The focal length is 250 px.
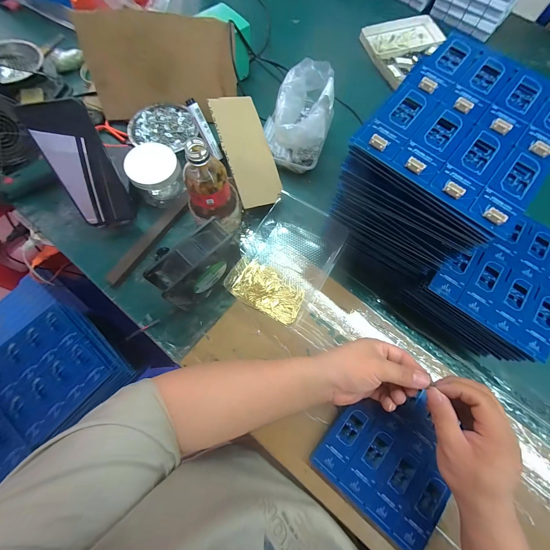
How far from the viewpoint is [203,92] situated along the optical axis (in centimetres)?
50.0

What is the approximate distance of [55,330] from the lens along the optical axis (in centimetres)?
49.3

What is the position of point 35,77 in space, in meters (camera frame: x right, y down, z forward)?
(-0.462, -0.381, 0.491)

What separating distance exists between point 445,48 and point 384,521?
56.1 centimetres

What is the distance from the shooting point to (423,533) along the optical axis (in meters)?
0.31

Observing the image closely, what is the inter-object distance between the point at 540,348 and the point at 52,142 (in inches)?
26.43

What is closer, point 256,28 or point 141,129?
point 141,129

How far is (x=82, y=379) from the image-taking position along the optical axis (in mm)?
469

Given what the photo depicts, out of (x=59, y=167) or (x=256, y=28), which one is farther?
(x=256, y=28)

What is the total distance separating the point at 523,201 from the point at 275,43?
0.64 m

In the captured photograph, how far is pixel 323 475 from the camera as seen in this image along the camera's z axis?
330mm

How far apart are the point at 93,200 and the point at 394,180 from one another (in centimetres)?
42.1

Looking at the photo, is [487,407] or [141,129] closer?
[487,407]

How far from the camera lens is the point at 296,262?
437mm

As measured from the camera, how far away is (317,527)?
1.000 feet

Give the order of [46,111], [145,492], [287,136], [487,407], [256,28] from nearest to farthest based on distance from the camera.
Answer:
1. [145,492]
2. [487,407]
3. [46,111]
4. [287,136]
5. [256,28]

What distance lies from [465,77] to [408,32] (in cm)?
54.3

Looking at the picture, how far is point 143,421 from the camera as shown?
0.927 ft

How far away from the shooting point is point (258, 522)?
0.860ft

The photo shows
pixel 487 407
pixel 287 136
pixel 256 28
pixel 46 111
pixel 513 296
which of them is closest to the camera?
pixel 487 407

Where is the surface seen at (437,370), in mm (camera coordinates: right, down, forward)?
(251, 147, 390)

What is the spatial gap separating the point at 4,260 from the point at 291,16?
145.3cm

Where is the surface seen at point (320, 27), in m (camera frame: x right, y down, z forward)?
(0.111, -0.610, 0.625)
